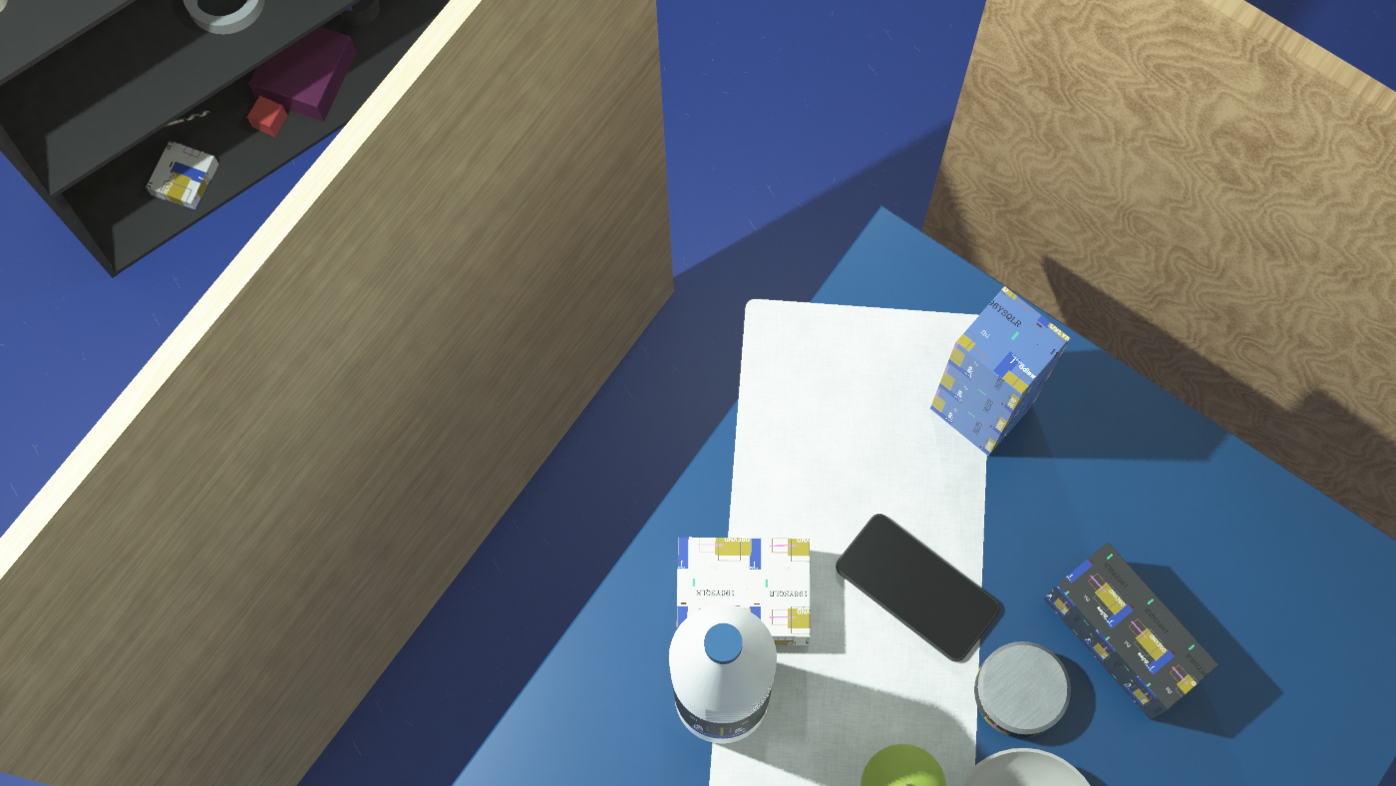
Can you measure the can at (1022, 689) to the box at (1130, 631)? Use meters. Just the number.
=> 0.11
The phone at (917, 588) — depth? Use meters. Just the number.
=> 1.80
Now find how far the point at (1072, 243) is from the phone at (917, 588). Use meters. Just the number.
=> 0.53
What's the camera depth reading for the box at (1130, 631)? Use meters. Just the number.
=> 1.72
Estimate depth: the can at (1022, 689). Use meters. Just the number.
=> 1.74
How far from the camera would you say the point at (900, 575) is? Use meters. Just the number.
=> 1.80
Could you estimate how far the point at (1072, 243) is from the camera? Use meters. Just the number.
=> 2.14
